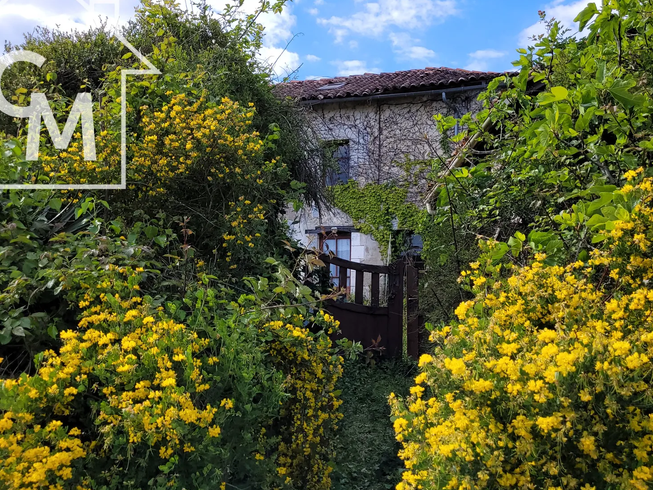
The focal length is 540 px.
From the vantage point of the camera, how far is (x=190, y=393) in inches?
87.5

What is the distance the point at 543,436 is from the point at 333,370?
6.05ft

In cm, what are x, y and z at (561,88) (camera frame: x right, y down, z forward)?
(106, -70, 239)

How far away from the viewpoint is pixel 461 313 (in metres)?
2.45

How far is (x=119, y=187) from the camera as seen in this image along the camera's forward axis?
4306mm

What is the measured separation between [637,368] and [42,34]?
8266mm

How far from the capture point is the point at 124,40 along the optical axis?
5.21 m

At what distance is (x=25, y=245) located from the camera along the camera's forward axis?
2926mm

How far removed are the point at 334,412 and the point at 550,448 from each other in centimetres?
218

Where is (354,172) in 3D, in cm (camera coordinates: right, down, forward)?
(70, -173, 1300)

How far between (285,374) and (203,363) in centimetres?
82

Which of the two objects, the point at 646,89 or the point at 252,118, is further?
the point at 252,118

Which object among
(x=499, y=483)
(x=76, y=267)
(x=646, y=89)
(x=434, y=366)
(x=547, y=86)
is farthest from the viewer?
(x=547, y=86)

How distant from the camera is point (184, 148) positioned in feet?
14.5

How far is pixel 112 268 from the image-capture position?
8.74ft

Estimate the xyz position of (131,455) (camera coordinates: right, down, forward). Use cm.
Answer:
(-73, 80, 205)

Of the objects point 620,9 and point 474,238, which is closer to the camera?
point 620,9

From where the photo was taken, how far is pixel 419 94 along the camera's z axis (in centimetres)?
1196

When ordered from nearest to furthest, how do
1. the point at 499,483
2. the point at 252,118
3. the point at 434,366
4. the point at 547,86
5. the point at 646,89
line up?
the point at 499,483
the point at 434,366
the point at 646,89
the point at 547,86
the point at 252,118

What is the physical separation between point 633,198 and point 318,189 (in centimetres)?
570

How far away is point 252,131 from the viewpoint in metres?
5.35

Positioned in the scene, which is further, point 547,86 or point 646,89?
point 547,86

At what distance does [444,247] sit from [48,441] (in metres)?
4.25
